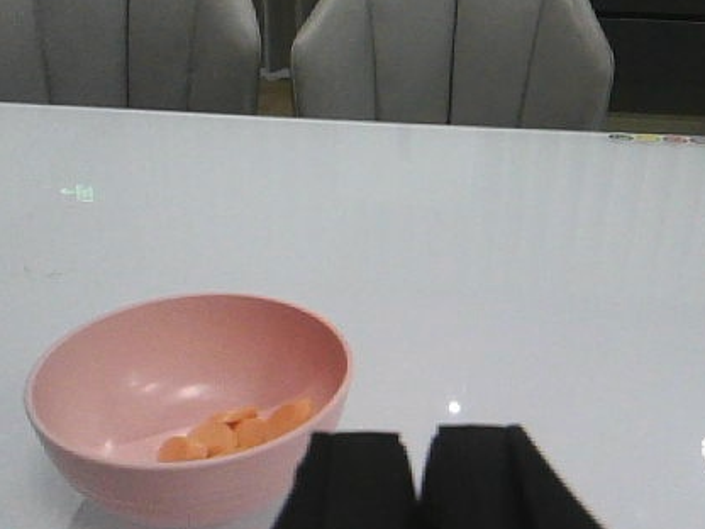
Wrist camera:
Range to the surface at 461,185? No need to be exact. 0.74 meters
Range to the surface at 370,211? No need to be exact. 0.68 meters
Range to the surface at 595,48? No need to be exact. 1.16 meters
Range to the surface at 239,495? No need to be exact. 0.32 meters
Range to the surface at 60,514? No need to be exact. 0.37 meters
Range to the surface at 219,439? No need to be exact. 0.38 meters
